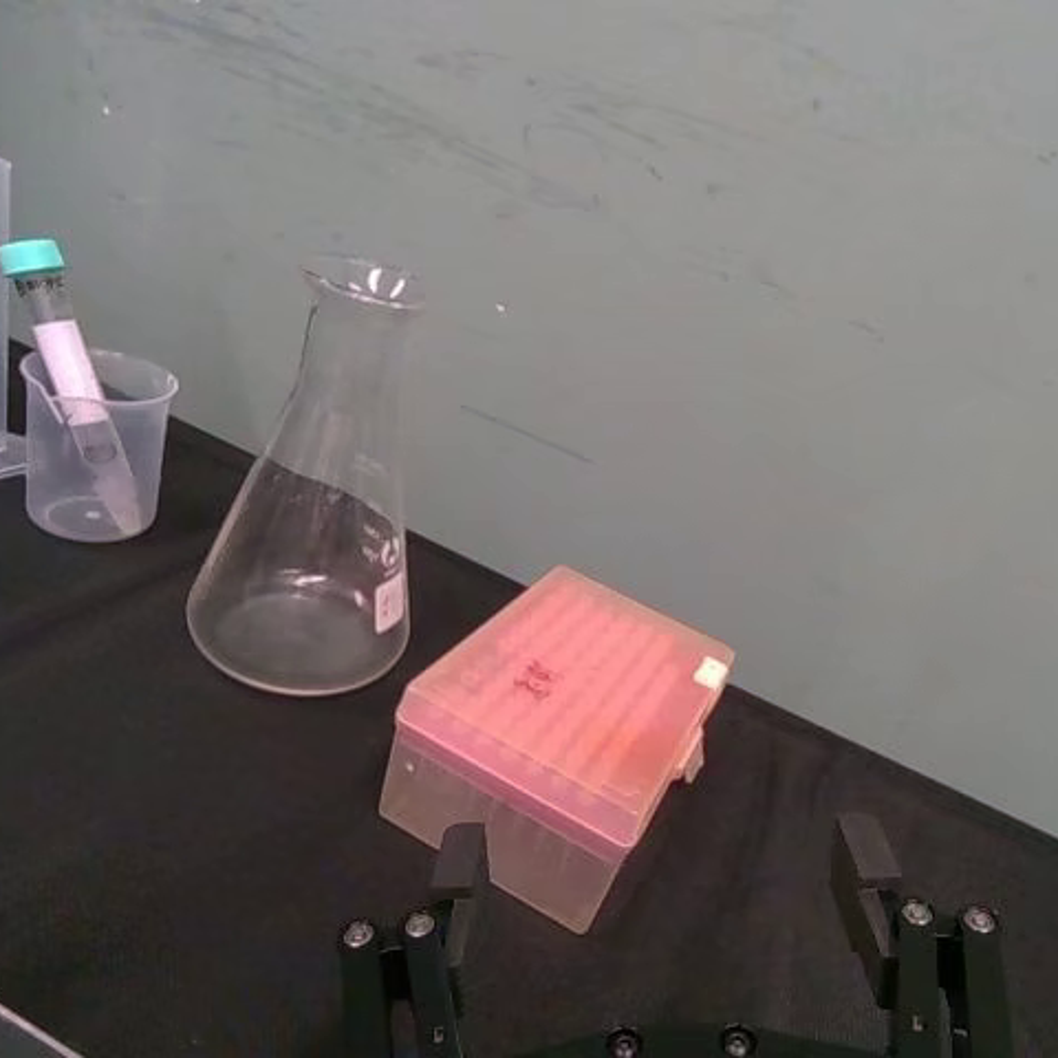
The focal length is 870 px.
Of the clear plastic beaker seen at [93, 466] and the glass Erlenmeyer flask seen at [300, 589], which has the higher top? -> The glass Erlenmeyer flask.
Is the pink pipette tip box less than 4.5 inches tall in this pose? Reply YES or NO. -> YES.
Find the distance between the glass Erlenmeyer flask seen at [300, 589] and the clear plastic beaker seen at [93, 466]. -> 4.6 inches.
